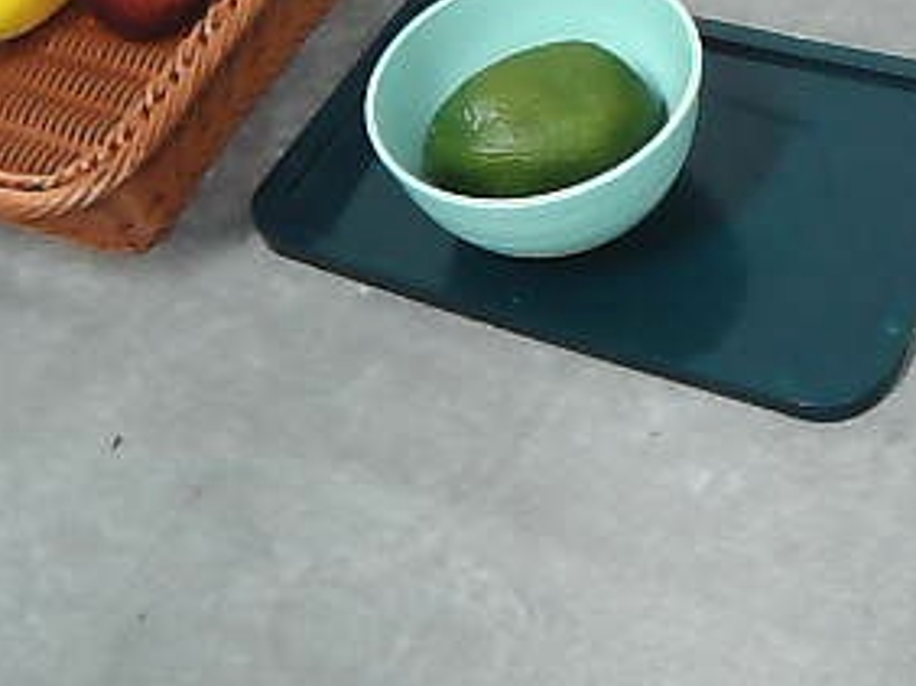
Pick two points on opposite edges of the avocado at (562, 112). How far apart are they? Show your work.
Physical size ≈ 8.5 cm
Endpoints: (424, 159), (646, 85)
Size in the image = √((646 − 424)² + (159 − 85)²) = 234 px
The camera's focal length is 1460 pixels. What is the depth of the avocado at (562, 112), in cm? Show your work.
Distance from the camera = focal length × physical size / size in the image = 1460 × 8.5 / 234 = 53.0 cm
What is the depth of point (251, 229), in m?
0.582
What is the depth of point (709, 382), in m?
0.498
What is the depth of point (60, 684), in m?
0.480
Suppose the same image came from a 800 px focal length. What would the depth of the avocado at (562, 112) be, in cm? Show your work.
Distance from the camera = focal length × physical size / size in the image = 800 × 8.5 / 234 = 29.1 cm
